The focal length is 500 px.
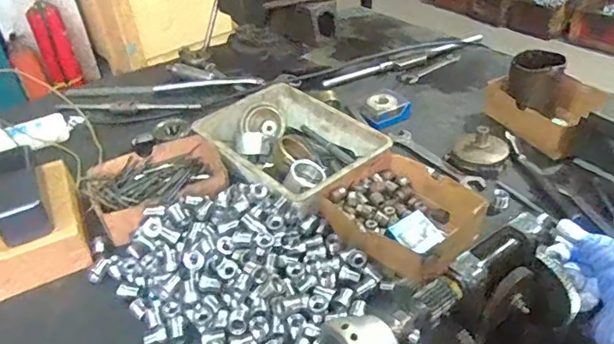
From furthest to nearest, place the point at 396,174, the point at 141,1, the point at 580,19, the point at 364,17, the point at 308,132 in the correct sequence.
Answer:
1. the point at 580,19
2. the point at 141,1
3. the point at 364,17
4. the point at 308,132
5. the point at 396,174

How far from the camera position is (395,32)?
1.162 m

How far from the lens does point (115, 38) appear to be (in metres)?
2.178

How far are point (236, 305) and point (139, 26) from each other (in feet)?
6.299

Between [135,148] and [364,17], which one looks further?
[364,17]

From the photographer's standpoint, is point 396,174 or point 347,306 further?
point 396,174

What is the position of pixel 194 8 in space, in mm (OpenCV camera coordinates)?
(-503, -729, 2231)

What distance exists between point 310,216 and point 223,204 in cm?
10.8

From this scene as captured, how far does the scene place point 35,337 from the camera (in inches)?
21.02

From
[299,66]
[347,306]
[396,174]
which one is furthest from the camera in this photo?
[299,66]

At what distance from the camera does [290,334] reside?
0.497 metres

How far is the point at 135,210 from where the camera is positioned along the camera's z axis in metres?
0.620

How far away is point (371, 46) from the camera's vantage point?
113.9 cm

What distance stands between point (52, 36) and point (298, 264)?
6.774 feet

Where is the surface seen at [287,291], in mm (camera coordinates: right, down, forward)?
(-21, 128, 536)

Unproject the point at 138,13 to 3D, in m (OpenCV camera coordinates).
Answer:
(-0.719, -0.678, 2.132)

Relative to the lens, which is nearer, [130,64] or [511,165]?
[511,165]

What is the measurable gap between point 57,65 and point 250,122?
1792 millimetres

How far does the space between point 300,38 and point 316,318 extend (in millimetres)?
695

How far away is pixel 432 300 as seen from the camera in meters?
0.330

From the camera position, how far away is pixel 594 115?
0.603 meters

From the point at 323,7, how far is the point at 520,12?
6.700 ft

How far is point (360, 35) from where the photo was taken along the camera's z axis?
1.168 metres
